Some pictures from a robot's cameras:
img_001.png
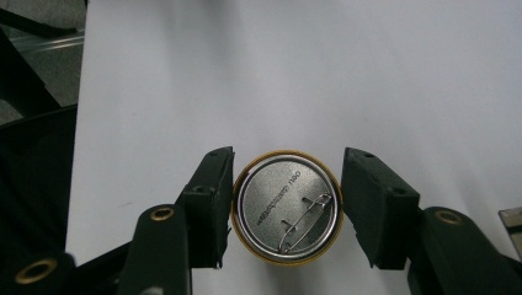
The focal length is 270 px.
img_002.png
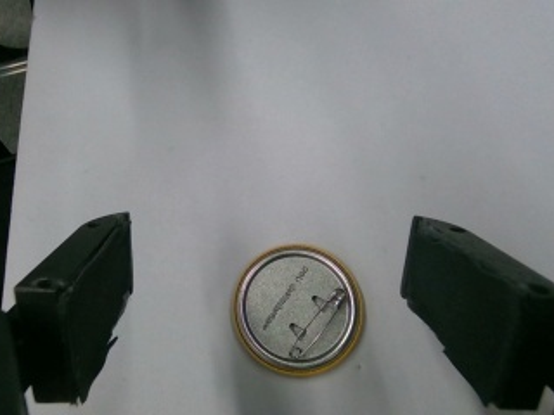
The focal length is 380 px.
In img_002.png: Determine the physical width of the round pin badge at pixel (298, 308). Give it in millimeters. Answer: 44 mm
